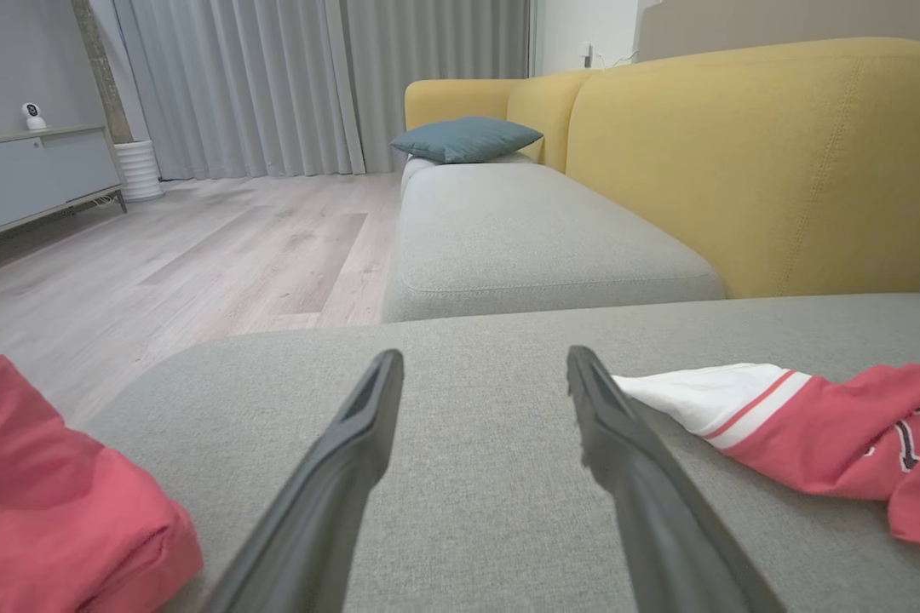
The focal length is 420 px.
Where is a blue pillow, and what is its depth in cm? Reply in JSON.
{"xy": [473, 139], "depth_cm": 162.2}
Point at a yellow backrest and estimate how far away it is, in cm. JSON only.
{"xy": [795, 151], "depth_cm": 58.3}
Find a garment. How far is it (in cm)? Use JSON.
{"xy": [905, 437], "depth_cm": 22.8}
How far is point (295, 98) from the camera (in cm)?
322.0
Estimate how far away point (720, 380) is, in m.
0.277
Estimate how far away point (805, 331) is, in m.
0.411
